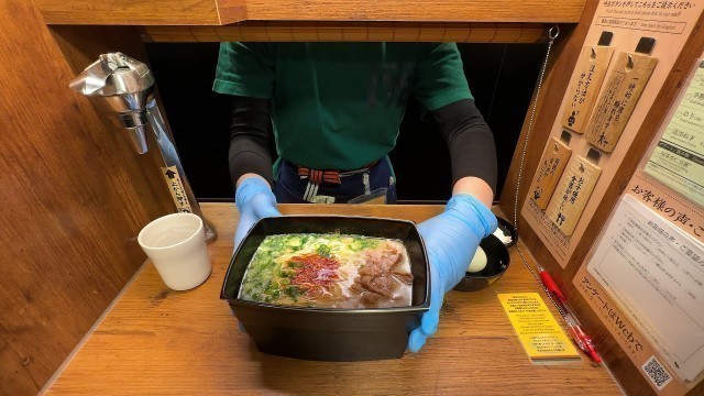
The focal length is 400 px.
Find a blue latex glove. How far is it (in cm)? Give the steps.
Position in the image: (450, 254)
Edges: (414, 351), (471, 196)
Span in the image = sqrt((471 - 414)**2 + (351 - 196)**2) = 165 px
Actual span ~ 17.5 cm
Depth = focal length * actual span / span in the image = 400 * 17.5 / 165 = 42.4 cm
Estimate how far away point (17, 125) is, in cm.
33.2
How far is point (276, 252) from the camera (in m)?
0.375
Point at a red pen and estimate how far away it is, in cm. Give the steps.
Position in the image: (569, 316)
Edges: (537, 264), (597, 362)
Span in the image = sqrt((597 - 537)**2 + (362 - 264)**2) = 115 px
Actual span ~ 11.4 cm
Depth = focal length * actual span / span in the image = 400 * 11.4 / 115 = 39.7 cm
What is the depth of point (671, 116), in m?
0.308
